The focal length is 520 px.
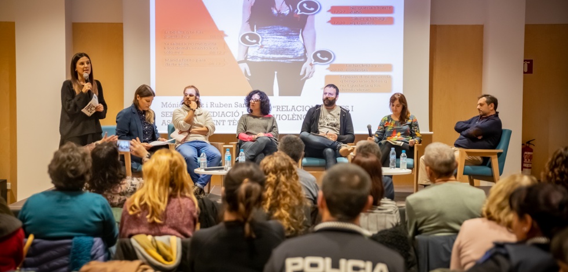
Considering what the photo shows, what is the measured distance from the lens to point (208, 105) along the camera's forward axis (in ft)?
20.9

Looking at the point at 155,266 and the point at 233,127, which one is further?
the point at 233,127

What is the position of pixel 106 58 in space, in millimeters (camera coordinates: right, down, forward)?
(-2294, -1007, 6688)

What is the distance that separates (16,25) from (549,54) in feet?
22.5

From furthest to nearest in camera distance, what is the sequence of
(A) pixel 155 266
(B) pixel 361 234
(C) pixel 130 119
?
(C) pixel 130 119
(A) pixel 155 266
(B) pixel 361 234

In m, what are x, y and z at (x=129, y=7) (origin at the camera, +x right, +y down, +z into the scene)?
(-1.89, -1.58, 6.34)

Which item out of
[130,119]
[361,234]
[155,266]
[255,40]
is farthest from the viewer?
[255,40]

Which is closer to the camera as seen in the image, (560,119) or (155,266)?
(155,266)

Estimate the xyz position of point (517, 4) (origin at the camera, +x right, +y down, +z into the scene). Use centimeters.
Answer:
(293, -165, 648)

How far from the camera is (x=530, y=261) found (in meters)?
1.57

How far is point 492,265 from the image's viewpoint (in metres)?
1.61

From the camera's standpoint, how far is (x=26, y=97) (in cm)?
620

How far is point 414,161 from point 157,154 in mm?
3620

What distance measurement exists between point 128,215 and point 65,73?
14.9 feet

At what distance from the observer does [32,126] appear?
6227 millimetres

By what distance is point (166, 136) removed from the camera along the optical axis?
645cm

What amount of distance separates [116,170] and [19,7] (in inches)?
175

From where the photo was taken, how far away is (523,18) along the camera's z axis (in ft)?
21.2

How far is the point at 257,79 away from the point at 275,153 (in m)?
3.58

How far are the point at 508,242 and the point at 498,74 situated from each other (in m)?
5.36

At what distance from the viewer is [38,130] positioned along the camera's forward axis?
6.23 m

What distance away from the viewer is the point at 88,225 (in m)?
2.31

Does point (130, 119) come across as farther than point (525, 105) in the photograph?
No
